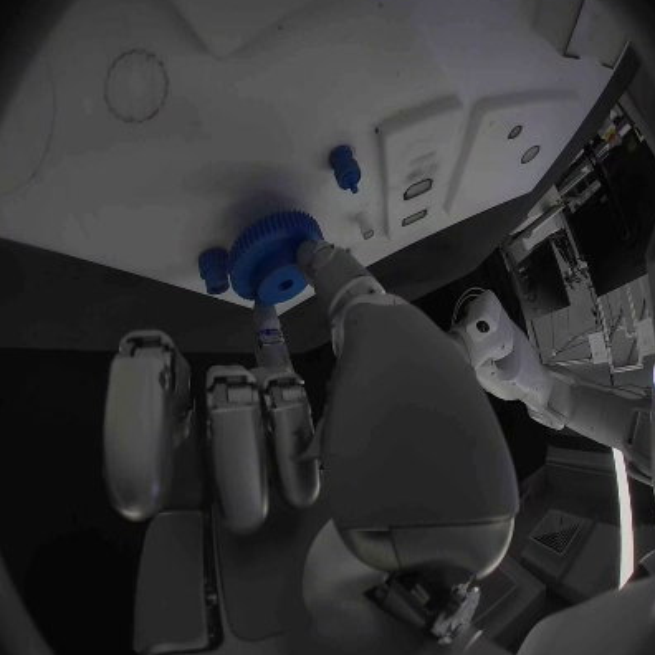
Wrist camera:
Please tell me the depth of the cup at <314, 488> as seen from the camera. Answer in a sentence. I don't see any cup in this image.
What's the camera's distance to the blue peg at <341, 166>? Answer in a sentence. The blue peg at <341, 166> appears at a camera distance of 0.106 metres.
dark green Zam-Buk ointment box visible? no
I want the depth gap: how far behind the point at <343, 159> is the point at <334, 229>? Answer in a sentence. Depth-wise, the point at <334, 229> exceeds the point at <343, 159> by 0.069 metres.
